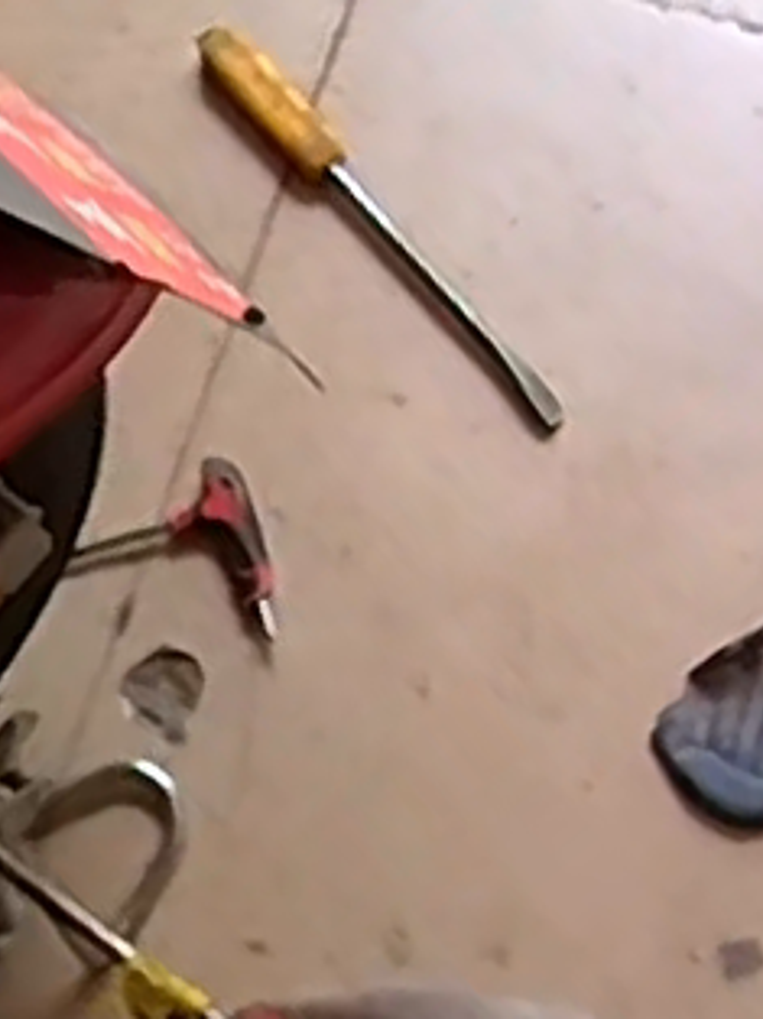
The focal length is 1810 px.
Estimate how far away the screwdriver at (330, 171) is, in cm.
84.7
